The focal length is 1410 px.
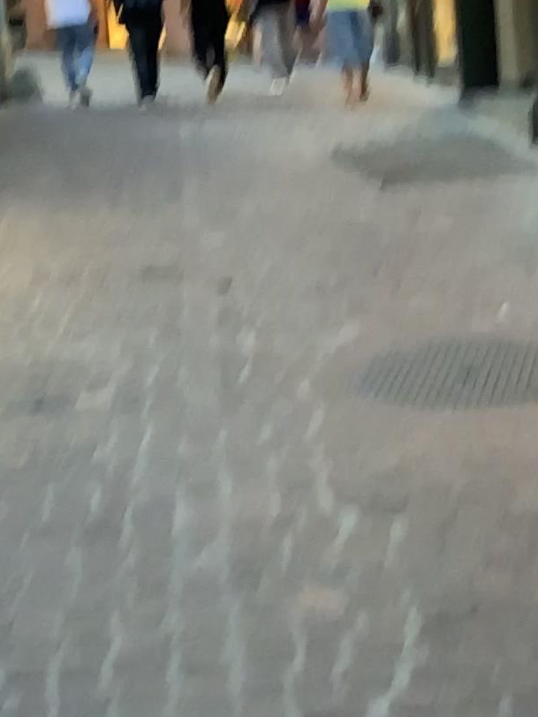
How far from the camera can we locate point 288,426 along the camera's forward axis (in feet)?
13.6

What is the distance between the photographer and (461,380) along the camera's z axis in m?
4.42

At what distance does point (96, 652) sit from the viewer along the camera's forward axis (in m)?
2.82

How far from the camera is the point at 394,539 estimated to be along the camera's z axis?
3.27 metres

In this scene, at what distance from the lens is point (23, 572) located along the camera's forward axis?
3209 millimetres

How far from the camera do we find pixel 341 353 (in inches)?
190
